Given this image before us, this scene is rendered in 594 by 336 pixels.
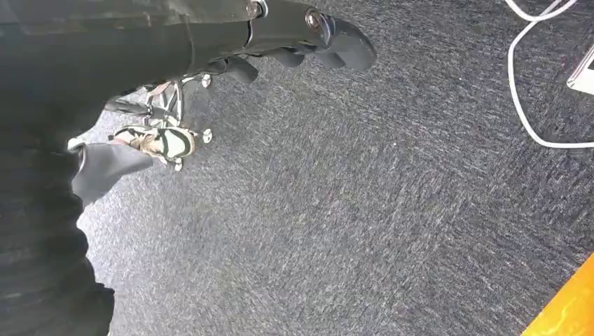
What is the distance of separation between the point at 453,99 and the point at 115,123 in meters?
1.191

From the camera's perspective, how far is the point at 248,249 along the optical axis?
0.783 metres

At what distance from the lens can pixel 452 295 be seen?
0.471 meters

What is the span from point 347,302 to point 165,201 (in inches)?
30.06

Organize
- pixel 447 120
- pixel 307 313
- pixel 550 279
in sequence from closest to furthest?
pixel 550 279 < pixel 447 120 < pixel 307 313

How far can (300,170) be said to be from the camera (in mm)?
699

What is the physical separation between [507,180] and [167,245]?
99.9 cm

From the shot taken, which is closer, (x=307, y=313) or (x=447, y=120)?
(x=447, y=120)

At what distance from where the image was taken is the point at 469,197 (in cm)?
46.8

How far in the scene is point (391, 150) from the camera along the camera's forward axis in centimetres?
56.1

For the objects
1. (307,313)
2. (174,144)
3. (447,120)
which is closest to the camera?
(447,120)

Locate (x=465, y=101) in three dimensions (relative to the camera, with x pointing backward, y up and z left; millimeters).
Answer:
(-488, 110, -266)

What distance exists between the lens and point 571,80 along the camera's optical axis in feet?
1.323

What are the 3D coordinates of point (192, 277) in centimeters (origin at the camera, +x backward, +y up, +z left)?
(-92.4, -33.7, 33.9)

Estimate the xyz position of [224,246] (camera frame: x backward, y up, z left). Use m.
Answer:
(-0.844, -0.219, 0.220)

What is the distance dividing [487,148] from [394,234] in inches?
8.28

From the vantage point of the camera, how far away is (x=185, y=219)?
3.200 ft

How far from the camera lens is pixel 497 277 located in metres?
0.434

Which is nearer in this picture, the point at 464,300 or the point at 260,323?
the point at 464,300

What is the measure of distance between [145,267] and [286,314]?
0.694m

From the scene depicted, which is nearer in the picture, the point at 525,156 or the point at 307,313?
the point at 525,156

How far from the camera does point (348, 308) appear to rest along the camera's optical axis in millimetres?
589

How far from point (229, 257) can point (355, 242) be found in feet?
1.313
